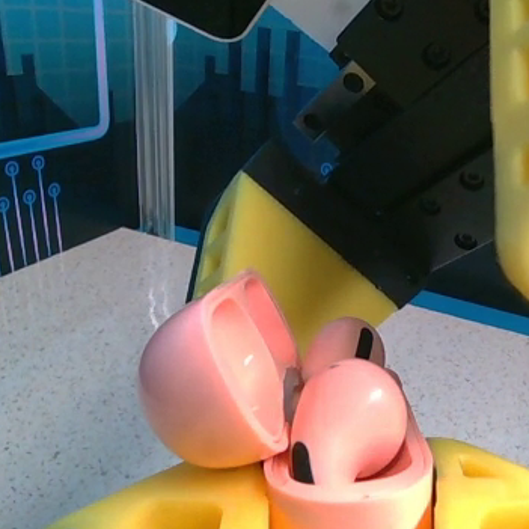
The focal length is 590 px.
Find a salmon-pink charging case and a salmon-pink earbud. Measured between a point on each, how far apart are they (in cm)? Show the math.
Salmon-pink charging case: pixel (216, 363), depth: about 6.4 cm
Salmon-pink earbud: pixel (350, 421), depth: about 7.0 cm
Offset across the image: about 1.7 cm
Depth offset = 7.0 - 6.4 = 0.6 cm
Straight-line distance = sqrt(offset across the image^2 + depth offset^2) = sqrt(1.7^2 + 0.6^2) = 1.8 cm
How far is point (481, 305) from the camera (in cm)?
76.2
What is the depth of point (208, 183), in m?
0.871
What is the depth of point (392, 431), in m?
0.072
